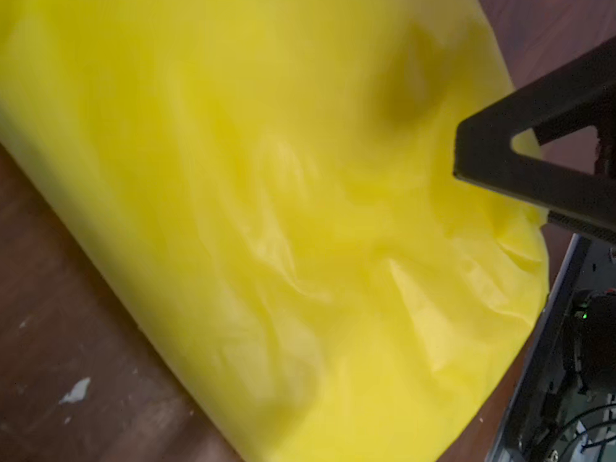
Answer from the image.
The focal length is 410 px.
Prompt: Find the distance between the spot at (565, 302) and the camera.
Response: It's about 27.4 centimeters away.

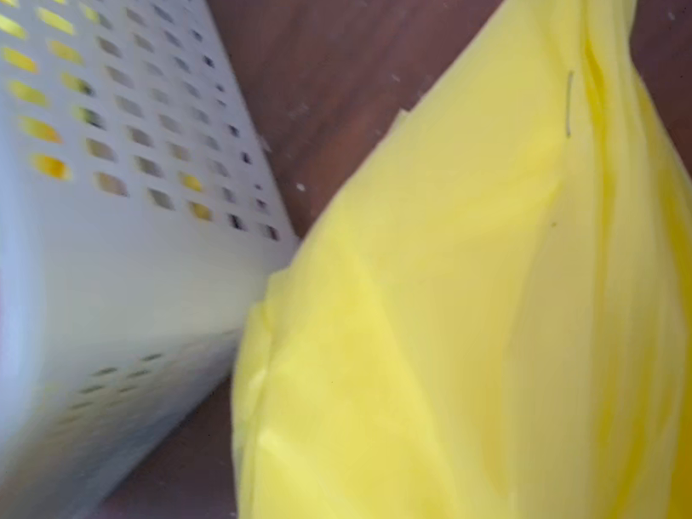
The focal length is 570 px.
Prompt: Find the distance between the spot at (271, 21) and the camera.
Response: It's about 25.8 centimeters away.

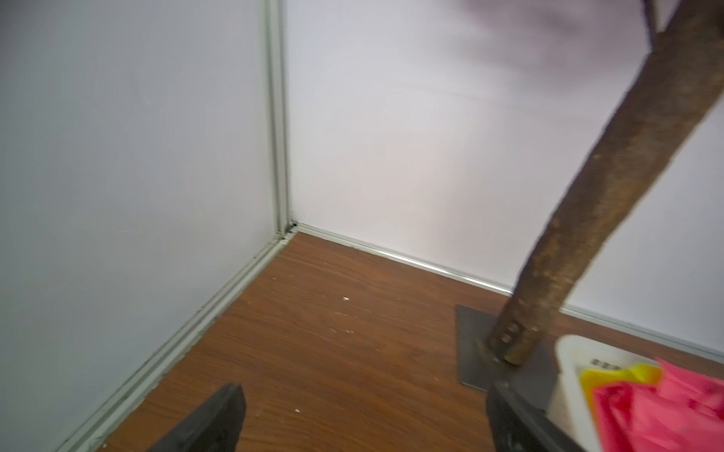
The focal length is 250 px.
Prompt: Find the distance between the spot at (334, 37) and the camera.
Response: It's about 41.0 centimeters away.

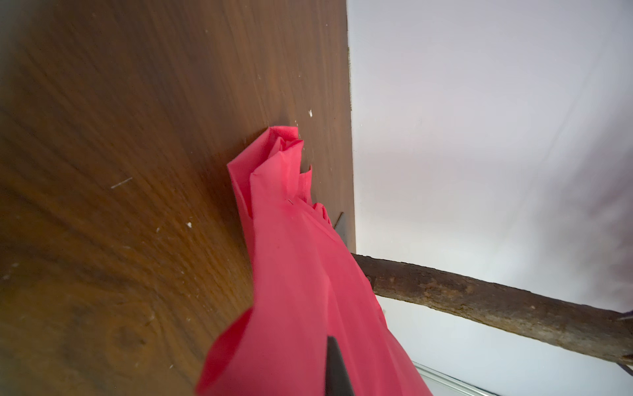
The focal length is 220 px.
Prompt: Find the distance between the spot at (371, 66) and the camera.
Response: It's about 36.5 centimeters away.

